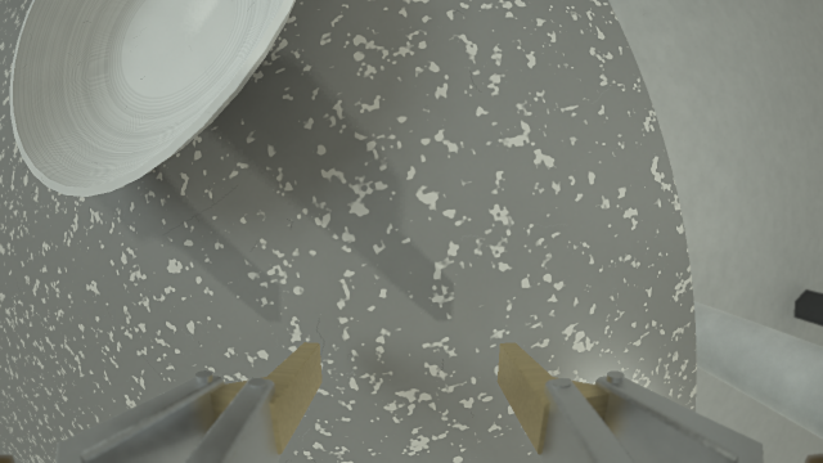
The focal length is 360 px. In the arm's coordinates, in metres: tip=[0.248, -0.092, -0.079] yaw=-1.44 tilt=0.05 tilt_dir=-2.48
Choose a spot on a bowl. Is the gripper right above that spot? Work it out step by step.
Bowl: at (129, 81)
Going straight down, the gripper lands at: (408, 343)
Gap right in the picture ~ -0.128 m
Gap up in the picture ~ 0.112 m
Picture right, in the arm's axes = (cos(yaw), sin(yaw)) = (cos(-1.44), sin(-1.44)) = (0.130, -0.991)
Picture up, in the arm's axes = (-sin(yaw), cos(yaw)) = (0.991, 0.130)
Move = gap right * picture right + gap up * picture up = -0.128 * (0.130, -0.991) + 0.112 * (0.991, 0.130) = (0.094, 0.141) m
New position = tip + move = (0.248, -0.092) + (0.094, 0.141) = (0.342, 0.049) m
Distance to move = sqrt(0.094**2 + 0.141**2) = 0.169 m
Lined up (within 0.02 m)? 0.169 >= 0.02, so no
